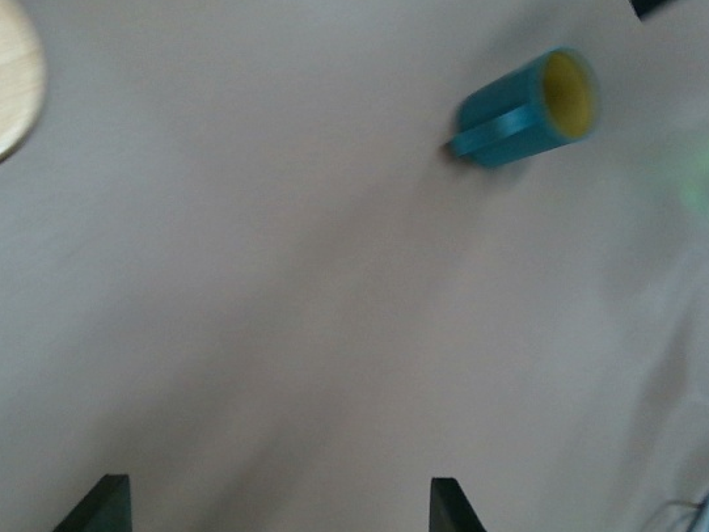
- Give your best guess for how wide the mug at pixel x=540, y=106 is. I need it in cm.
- 7.2 cm.
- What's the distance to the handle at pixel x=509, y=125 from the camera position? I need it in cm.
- 43.1 cm.
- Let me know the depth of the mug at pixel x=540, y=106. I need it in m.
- 0.412 m.
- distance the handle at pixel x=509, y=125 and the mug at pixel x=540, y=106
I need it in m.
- 0.028 m.
